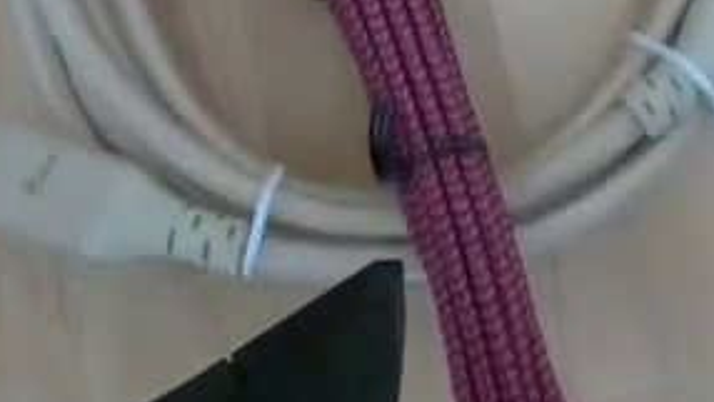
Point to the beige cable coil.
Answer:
[86,71]

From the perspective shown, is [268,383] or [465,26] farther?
[465,26]

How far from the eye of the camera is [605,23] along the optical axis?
0.496ft

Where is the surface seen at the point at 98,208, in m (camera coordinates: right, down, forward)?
(-0.042, 0.001, 0.144)

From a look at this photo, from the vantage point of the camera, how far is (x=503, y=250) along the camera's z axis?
5.12 inches

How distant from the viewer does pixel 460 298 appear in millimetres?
129

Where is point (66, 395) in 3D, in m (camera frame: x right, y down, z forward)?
(-0.055, 0.037, 0.169)

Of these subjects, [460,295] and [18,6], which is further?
[18,6]

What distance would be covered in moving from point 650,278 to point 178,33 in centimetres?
10.4

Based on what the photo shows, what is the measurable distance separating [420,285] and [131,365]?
0.059 m

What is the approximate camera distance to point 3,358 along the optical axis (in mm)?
170

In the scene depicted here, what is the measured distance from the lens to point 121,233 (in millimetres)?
143

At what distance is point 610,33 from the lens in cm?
15.1

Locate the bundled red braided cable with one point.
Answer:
(410, 146)

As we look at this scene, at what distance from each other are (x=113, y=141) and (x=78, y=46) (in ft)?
0.059

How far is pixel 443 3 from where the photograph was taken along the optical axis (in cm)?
15.5

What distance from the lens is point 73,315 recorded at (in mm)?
168

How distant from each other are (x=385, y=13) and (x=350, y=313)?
6.7cm

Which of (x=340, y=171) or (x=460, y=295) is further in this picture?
(x=340, y=171)
